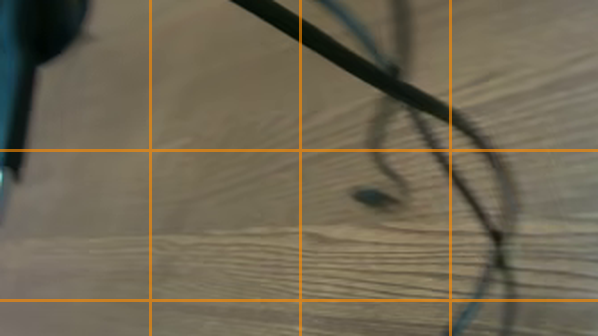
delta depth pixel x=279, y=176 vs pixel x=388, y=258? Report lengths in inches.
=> around 5.0 inches
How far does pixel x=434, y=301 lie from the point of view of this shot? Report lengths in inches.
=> around 14.4 inches
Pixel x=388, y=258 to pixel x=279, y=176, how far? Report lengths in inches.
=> around 6.4 inches
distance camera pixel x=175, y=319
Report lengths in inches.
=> around 21.3 inches
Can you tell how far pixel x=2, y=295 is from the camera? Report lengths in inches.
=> around 32.2 inches
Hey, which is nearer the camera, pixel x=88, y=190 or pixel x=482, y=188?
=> pixel x=482, y=188
